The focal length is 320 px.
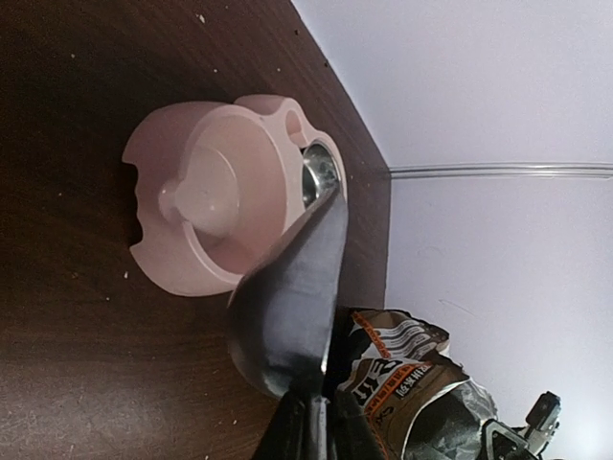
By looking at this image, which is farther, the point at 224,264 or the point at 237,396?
the point at 237,396

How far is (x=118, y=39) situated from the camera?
17.1 centimetres

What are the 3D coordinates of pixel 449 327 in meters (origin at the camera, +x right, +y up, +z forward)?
(0.370, -0.240, 0.813)

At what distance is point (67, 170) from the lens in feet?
0.50

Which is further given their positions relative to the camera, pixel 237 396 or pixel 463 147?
pixel 463 147

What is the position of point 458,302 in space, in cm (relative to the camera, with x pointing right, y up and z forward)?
(39.5, -17.2, 81.9)

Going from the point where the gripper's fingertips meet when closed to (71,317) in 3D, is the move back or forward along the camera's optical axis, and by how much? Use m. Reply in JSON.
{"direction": "forward", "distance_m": 0.062}

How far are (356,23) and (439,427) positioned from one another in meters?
0.61

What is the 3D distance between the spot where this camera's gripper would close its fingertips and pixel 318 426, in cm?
1.7

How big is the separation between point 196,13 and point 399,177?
83.2 cm

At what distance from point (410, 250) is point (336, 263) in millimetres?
857

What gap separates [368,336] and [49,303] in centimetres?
43.3

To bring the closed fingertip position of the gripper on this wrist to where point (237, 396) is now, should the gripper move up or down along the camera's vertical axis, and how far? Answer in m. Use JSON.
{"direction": "down", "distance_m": 0.107}

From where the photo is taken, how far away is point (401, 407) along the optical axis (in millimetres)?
315

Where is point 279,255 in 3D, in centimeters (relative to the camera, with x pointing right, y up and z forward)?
(-1.1, -0.5, 10.1)

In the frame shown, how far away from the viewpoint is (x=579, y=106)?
516 millimetres

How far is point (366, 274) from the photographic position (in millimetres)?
687

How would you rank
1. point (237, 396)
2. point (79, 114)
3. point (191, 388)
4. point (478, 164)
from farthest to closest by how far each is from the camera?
point (478, 164), point (237, 396), point (191, 388), point (79, 114)

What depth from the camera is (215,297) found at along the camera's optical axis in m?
0.28

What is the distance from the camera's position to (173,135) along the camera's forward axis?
0.606ft

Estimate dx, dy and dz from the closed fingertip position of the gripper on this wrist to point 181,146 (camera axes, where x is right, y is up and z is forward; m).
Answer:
(-0.083, 0.110, 0.087)

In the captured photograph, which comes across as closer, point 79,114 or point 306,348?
point 306,348

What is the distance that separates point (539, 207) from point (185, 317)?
0.94 m

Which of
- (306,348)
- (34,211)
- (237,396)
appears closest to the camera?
(306,348)

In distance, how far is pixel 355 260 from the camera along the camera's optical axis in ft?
2.04

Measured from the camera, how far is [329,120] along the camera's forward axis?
0.51 metres

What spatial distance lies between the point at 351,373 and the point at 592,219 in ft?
2.73
